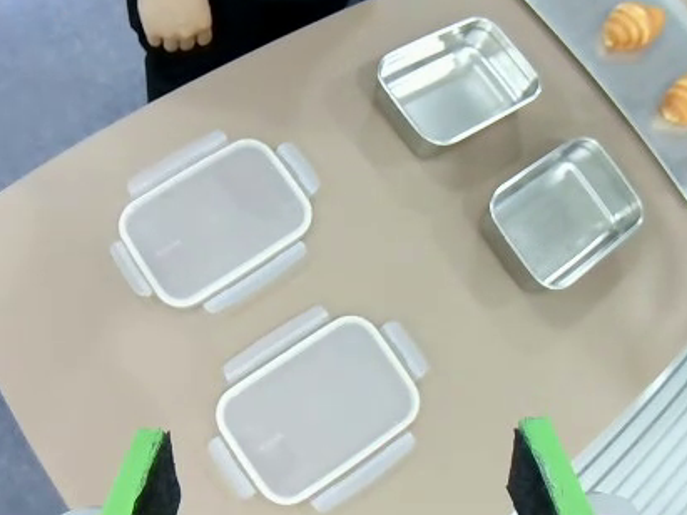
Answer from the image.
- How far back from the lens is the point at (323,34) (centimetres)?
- 71.6 centimetres
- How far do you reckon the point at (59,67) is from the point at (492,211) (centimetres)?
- 150.7 centimetres
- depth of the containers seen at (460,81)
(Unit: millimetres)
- 731 millimetres
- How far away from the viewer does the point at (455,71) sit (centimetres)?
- 73.4 centimetres
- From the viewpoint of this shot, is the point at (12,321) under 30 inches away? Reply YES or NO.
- YES
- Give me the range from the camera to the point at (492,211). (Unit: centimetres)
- 62.5 centimetres
